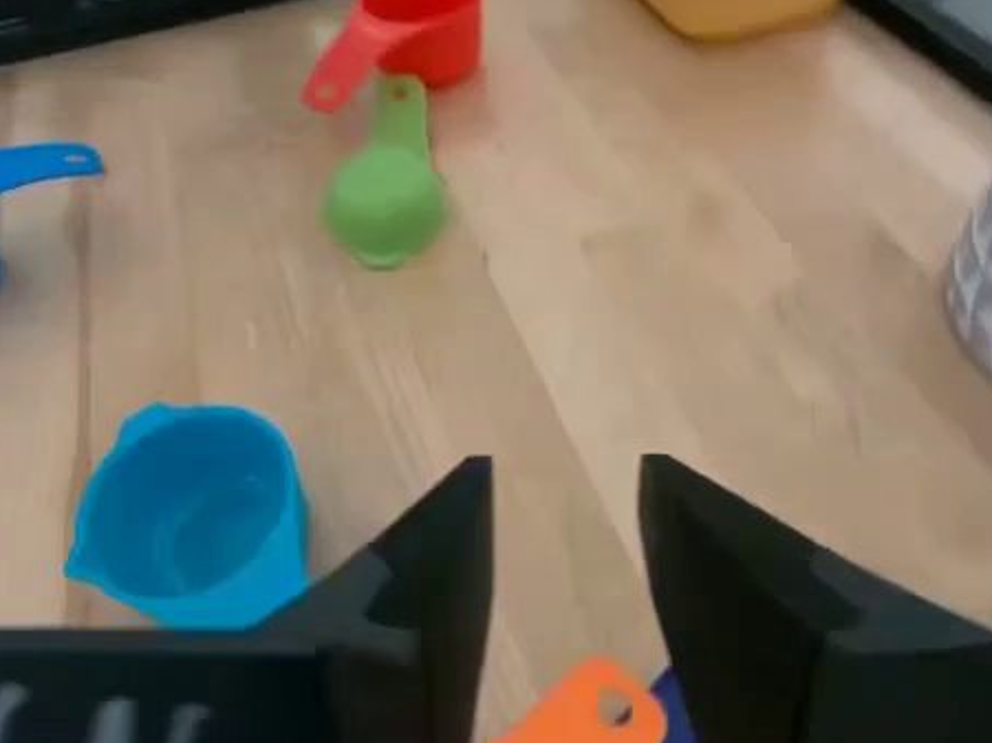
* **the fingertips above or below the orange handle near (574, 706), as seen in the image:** above
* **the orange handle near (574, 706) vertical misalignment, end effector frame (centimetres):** 12.1 down
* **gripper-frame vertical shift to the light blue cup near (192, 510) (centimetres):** 9.0 down
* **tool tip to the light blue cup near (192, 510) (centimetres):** 20.5
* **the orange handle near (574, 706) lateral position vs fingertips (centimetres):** 1.4 right
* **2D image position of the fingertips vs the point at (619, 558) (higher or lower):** higher
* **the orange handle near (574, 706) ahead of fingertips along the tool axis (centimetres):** 7.3
